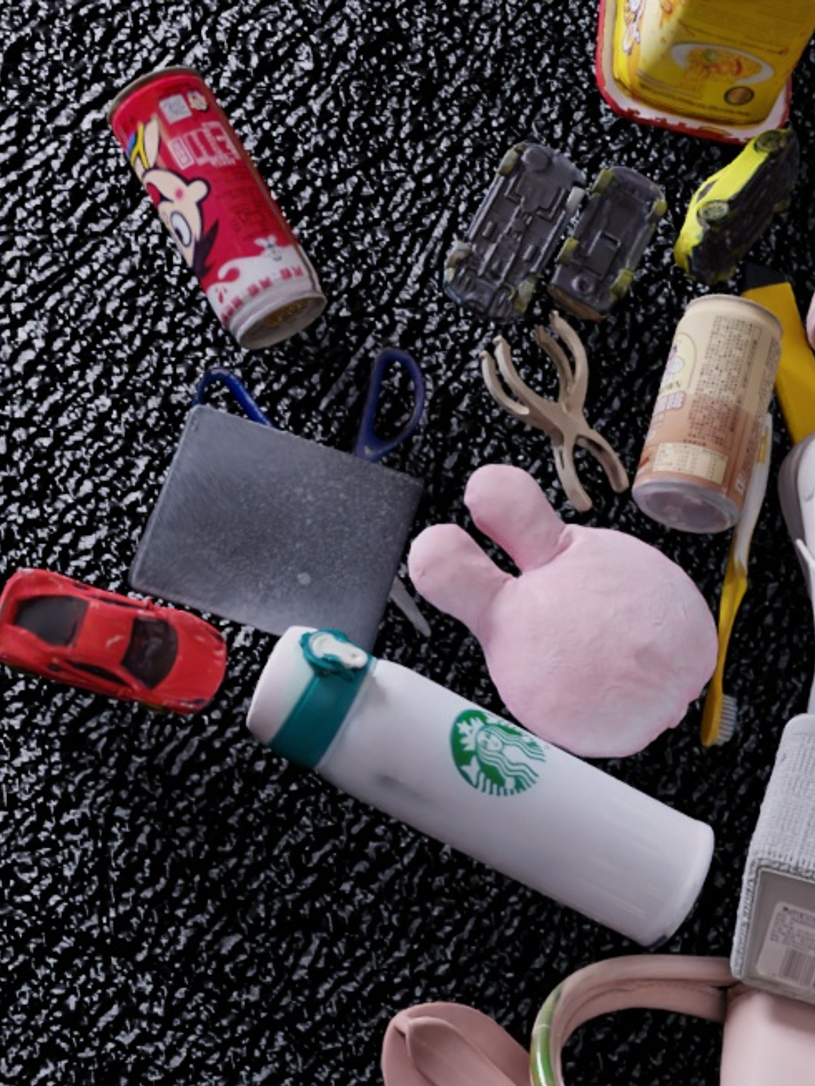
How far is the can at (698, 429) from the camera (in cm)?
80.7
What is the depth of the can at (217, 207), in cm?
75.8
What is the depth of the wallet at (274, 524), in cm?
73.8
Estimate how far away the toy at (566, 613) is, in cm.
76.1
